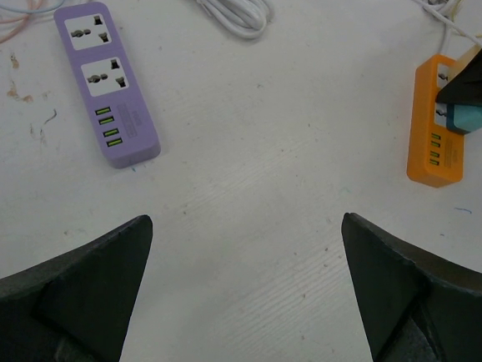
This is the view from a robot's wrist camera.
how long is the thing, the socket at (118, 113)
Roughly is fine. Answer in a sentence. End to end, the socket at (118, 113) spans about 16 cm.
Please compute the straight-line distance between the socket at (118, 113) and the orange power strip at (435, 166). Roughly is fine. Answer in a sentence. A string stretched from the socket at (118, 113) to the orange power strip at (435, 166) would measure 32 cm.
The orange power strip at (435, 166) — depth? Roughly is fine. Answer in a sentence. Seen from the camera, the orange power strip at (435, 166) lies at a depth of 35 cm.
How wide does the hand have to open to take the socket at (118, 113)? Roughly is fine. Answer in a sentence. The physical width of the socket at (118, 113) comes out to 5 cm.
